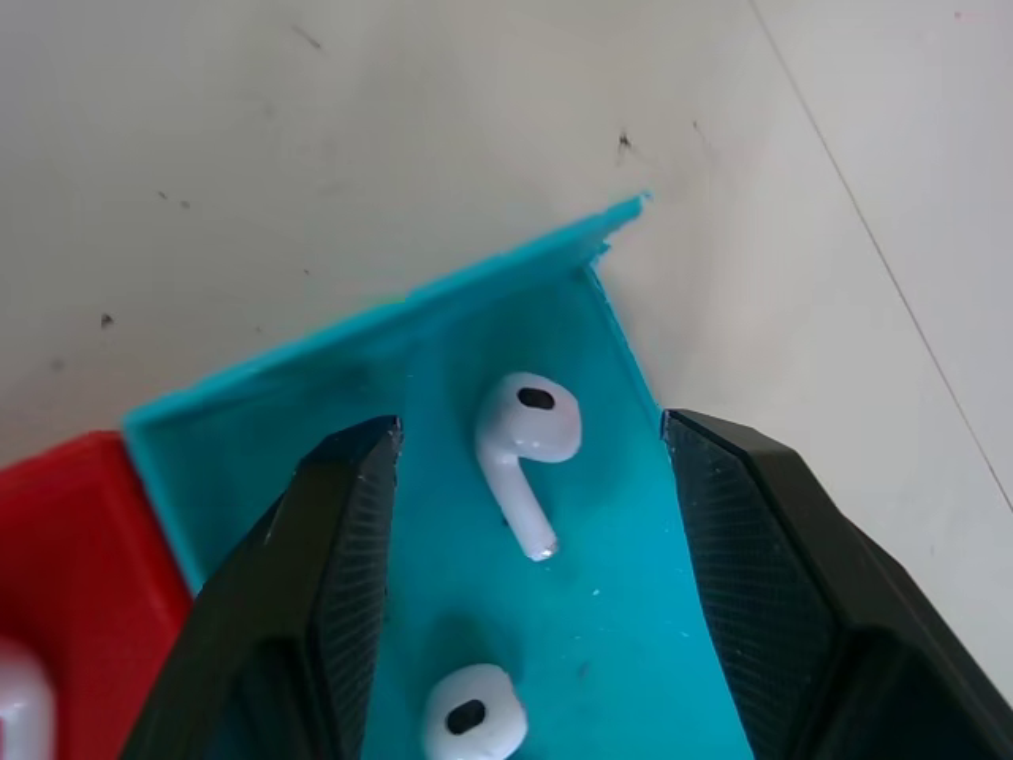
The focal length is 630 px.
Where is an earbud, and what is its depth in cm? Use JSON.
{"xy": [477, 719], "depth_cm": 10.6}
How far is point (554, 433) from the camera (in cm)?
10.7
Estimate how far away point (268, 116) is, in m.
0.12
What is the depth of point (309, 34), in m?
0.12
